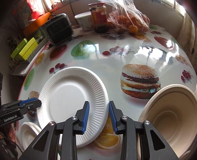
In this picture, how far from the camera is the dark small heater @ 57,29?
21.7 centimetres

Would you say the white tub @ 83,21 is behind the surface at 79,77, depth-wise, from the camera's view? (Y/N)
Y

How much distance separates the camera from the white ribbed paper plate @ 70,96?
15.2 centimetres

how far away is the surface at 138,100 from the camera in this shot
12.4 centimetres

